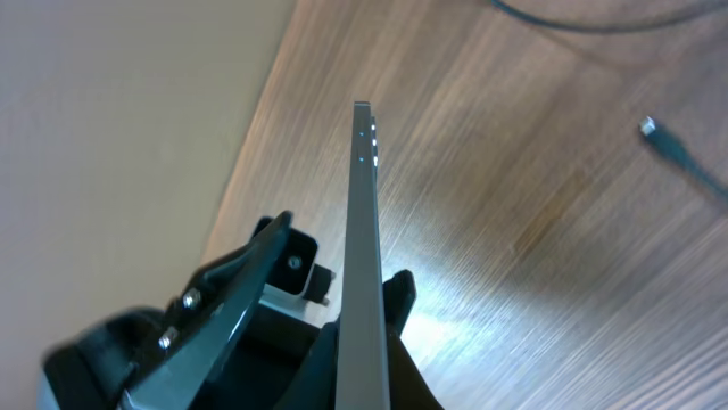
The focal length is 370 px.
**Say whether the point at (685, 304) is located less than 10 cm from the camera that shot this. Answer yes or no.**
No.

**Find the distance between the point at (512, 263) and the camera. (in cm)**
It's about 33.0 cm away.

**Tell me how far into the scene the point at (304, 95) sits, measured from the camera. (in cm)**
Roughly 47.0 cm.

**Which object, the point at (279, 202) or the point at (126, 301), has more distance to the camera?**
It's the point at (126, 301).

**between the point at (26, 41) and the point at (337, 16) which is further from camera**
The point at (337, 16) lies farther out.

